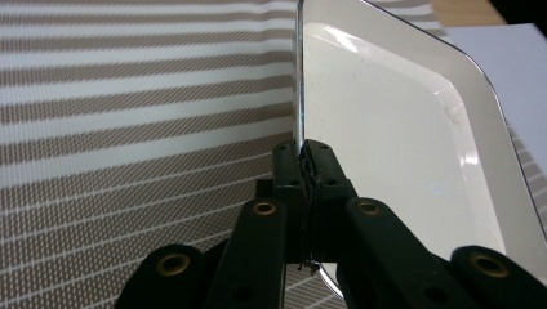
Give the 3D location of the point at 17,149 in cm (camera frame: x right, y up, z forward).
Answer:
(-12.3, 0.2, 13.4)

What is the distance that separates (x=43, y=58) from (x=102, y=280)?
0.129 metres

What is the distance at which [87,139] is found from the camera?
14.6 centimetres

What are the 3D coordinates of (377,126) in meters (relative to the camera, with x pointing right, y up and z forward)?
(0.060, 0.016, 0.159)

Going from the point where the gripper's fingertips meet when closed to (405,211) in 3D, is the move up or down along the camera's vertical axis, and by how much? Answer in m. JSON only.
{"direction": "down", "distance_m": 0.023}

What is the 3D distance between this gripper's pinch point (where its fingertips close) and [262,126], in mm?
76

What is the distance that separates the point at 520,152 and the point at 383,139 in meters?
0.196

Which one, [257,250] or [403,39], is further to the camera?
[403,39]

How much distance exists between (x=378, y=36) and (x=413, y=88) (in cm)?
4.0

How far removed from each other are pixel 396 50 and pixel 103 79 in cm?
18.3

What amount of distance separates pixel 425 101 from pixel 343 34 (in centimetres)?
6.8

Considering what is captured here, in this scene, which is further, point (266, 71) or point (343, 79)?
point (266, 71)

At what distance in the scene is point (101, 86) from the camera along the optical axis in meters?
0.161

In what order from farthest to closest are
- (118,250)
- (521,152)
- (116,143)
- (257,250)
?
(521,152), (116,143), (118,250), (257,250)

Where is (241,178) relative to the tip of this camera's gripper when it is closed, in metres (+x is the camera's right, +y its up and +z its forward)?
(-0.029, -0.008, 0.052)

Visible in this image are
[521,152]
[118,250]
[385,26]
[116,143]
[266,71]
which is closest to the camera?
[118,250]

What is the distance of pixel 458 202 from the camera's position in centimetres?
16.2

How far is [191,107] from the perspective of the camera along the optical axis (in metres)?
0.173

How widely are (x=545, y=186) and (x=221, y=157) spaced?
0.945 ft

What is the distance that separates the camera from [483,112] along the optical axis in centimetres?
18.0

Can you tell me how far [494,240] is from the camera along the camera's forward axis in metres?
0.158

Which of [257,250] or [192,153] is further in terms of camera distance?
[192,153]

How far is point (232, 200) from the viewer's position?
157mm

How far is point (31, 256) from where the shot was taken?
0.119 meters

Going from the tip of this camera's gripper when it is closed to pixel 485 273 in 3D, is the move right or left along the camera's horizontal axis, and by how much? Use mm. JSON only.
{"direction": "right", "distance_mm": 29}

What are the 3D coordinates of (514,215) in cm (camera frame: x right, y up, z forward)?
(13.6, -3.5, 15.6)

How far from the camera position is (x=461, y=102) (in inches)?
7.34
